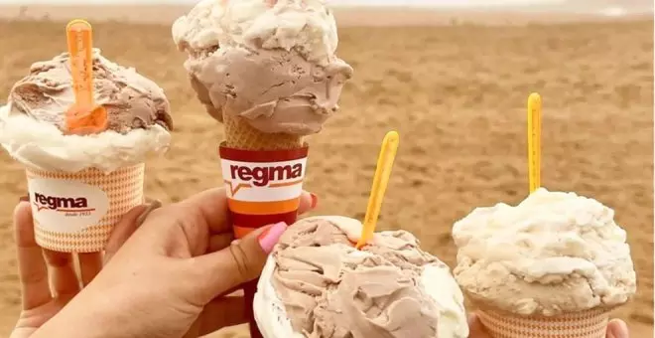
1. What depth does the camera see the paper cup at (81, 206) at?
It's roughly 85.3 centimeters from the lens.
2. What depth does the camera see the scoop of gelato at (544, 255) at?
It's roughly 77.4 centimeters from the lens.
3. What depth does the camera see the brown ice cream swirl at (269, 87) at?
It's roughly 80.6 centimeters from the lens.
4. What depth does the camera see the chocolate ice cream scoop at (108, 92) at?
It's roughly 85.2 centimeters from the lens.
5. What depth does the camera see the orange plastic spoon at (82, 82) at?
It's roughly 83.5 centimeters from the lens.
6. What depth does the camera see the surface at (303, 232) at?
It's roughly 77.1 centimeters from the lens.
